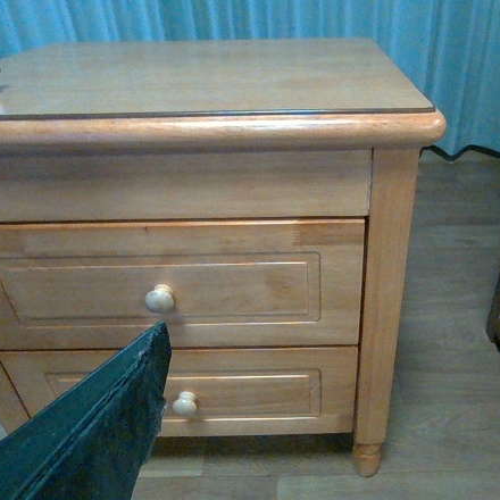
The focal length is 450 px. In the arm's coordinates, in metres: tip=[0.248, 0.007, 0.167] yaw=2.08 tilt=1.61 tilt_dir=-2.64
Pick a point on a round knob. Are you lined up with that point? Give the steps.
Round knob: at (158, 300)
Going straight down, the gripper lands: below the image
Gap right in the image ≈ -0.150 m
Gap up in the image ≈ 0.253 m
Image right, in the arm's axes = (cos(yaw), sin(yaw)) = (cos(2.08), sin(2.08)) = (-0.487, 0.873)
Image up, in the arm's axes = (-sin(yaw), cos(yaw)) = (-0.873, -0.487)
Move = gap right * image right + gap up * image up = -0.150 * (-0.487, 0.873) + 0.253 * (-0.873, -0.487) = (-0.148, -0.254) m
New position = tip + move = (0.248, 0.007) + (-0.148, -0.254) = (0.100, -0.247) m
Distance to move = sqrt((-0.148)^2 + (-0.254)^2) = 0.294 m
Lined up (within 0.02 m)? 0.294 >= 0.02, so no
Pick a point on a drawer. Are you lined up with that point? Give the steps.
Drawer: at (252, 283)
Going straight down, the gripper lands: below the image
Gap right in the image ≈ -0.065 m
Gap up in the image ≈ 0.268 m
Image right, in the arm's axes = (cos(yaw), sin(yaw)) = (cos(2.08), sin(2.08)) = (-0.487, 0.873)
Image up, in the arm's axes = (-sin(yaw), cos(yaw)) = (-0.873, -0.487)
Move = gap right * image right + gap up * image up = -0.065 * (-0.487, 0.873) + 0.268 * (-0.873, -0.487) = (-0.202, -0.187) m
New position = tip + move = (0.248, 0.007) + (-0.202, -0.187) = (0.046, -0.180) m
Distance to move = sqrt((-0.202)^2 + (-0.187)^2) = 0.275 m
Lined up (within 0.02 m)? 0.275 >= 0.02, so no
